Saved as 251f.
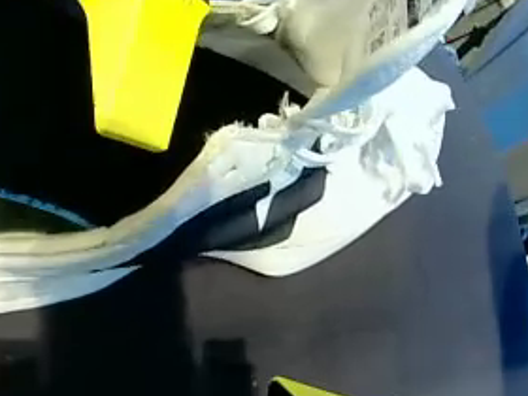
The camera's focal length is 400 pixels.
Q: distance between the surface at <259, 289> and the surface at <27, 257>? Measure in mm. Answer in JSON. {"value_mm": 129}
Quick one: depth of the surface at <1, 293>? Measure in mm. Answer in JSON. {"value_mm": 138}
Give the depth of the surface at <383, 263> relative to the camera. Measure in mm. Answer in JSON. {"value_mm": 238}
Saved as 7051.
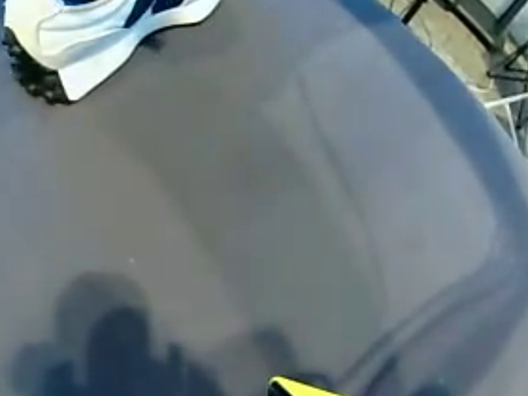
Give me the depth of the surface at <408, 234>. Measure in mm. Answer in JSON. {"value_mm": 375}
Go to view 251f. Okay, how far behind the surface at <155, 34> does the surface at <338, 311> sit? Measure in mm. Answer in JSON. {"value_mm": 140}
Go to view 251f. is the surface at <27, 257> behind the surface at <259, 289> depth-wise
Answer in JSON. {"value": false}
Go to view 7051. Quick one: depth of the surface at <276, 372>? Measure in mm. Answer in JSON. {"value_mm": 290}
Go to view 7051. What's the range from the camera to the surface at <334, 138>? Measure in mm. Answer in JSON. {"value_mm": 381}
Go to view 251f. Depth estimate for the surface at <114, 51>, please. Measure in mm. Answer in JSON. {"value_mm": 74}
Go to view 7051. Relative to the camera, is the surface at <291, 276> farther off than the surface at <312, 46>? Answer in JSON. {"value": false}
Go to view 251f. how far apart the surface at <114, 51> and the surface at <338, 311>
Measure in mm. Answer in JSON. {"value_mm": 185}
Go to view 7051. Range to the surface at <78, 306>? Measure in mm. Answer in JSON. {"value_mm": 256}
